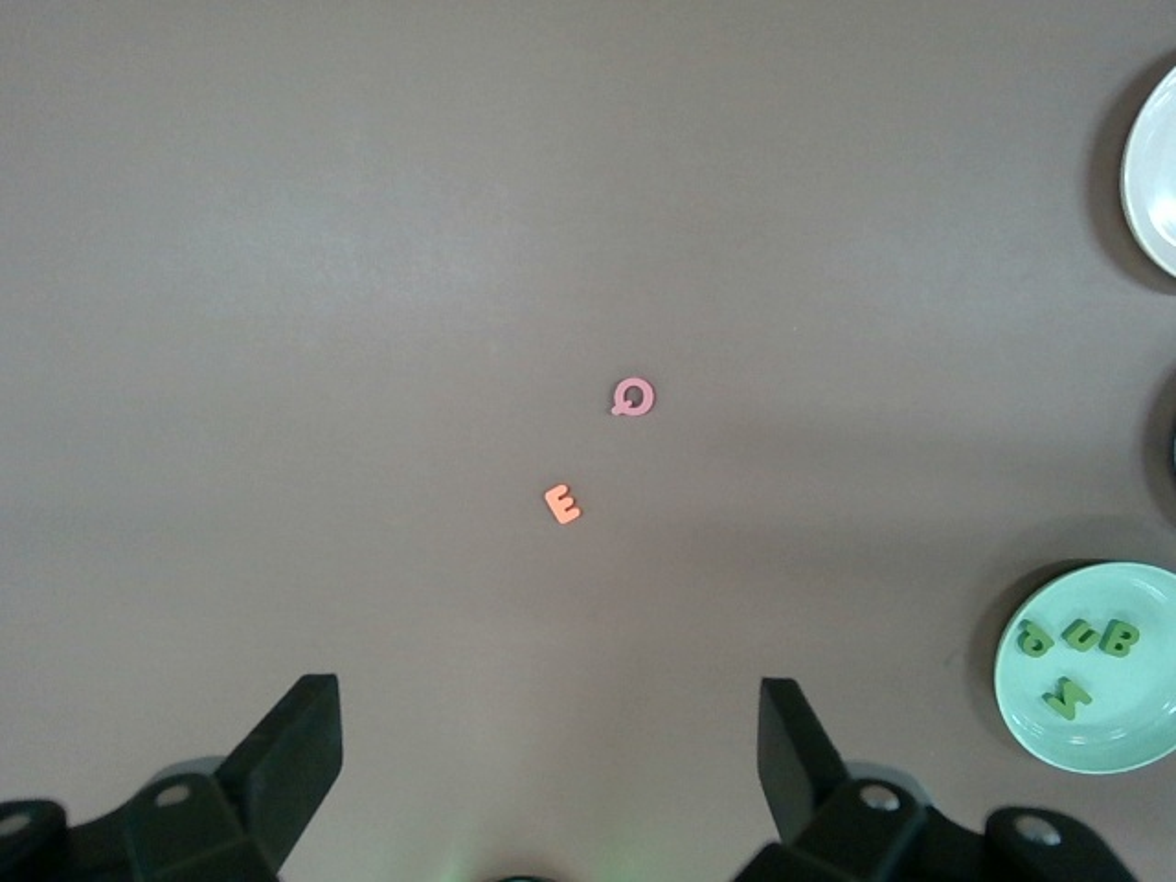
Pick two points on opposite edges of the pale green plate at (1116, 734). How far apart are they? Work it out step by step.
Real size ~ 18.8 cm
Opposite edges: (1085, 568), (1085, 772)
Apparent size = 772 - 568 = 204 px
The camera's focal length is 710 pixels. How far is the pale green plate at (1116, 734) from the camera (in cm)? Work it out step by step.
Depth = focal length * real size / apparent size = 710 * 18.8 / 204 = 65.4 cm
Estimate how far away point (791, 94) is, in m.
0.571
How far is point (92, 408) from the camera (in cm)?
62.0
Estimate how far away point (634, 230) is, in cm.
59.0
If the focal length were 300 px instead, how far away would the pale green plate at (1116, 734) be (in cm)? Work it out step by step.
Depth = focal length * real size / apparent size = 300 * 18.8 / 204 = 27.6 cm
